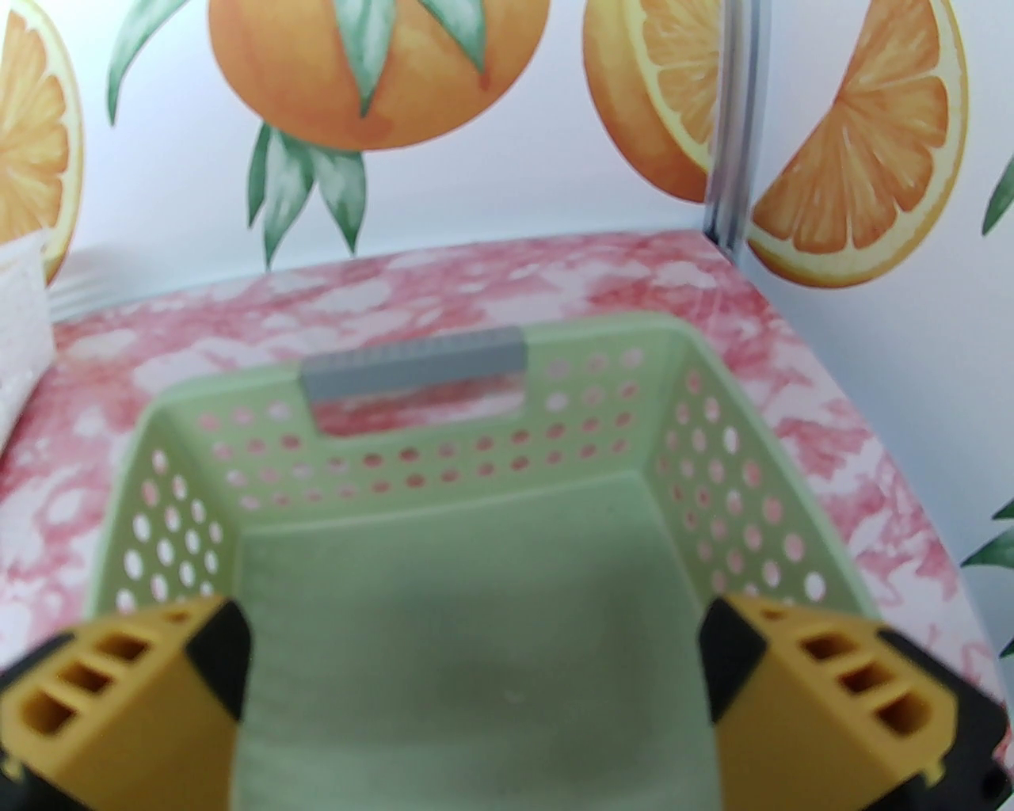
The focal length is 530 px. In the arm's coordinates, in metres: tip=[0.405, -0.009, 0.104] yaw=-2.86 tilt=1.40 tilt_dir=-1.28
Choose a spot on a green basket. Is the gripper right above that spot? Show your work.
Green basket: pixel (473, 603)
Where the gripper would land: (495, 745)
Error right in the picture ≈ -0.007 m
Error up in the picture ≈ 0.058 m
Picture right, in the arm's axes = (cos(yaw), sin(yaw)) = (cos(-2.86), sin(-2.86)) = (-0.961, -0.278)
Picture up, in the arm's axes = (-sin(yaw), cos(yaw)) = (0.278, -0.961)
Move = error right × picture right + error up × picture up = -0.007 × (-0.961, -0.278) + 0.058 × (0.278, -0.961) = (0.023, -0.054) m
Goal = tip + move = (0.405, -0.009) + (0.023, -0.054) = (0.428, -0.063) m
Length of the move = √(0.023² + (-0.054)²) = 0.059 m
Lined up (within 0.02 m)? 0.059 ≥ 0.02, so no
